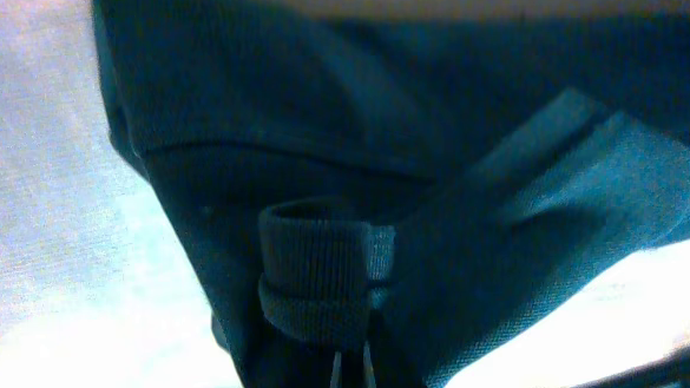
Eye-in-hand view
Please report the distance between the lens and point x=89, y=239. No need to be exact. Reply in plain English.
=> Point x=89, y=239 appears at a camera distance of 20 cm.
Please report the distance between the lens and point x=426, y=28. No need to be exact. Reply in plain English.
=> Point x=426, y=28 appears at a camera distance of 18 cm.
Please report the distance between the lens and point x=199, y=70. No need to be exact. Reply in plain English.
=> Point x=199, y=70 appears at a camera distance of 17 cm.
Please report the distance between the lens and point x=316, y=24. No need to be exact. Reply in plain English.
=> Point x=316, y=24 appears at a camera distance of 17 cm.
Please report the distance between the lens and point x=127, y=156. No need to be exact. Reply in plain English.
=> Point x=127, y=156 appears at a camera distance of 18 cm.
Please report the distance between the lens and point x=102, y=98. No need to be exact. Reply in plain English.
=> Point x=102, y=98 appears at a camera distance of 17 cm.
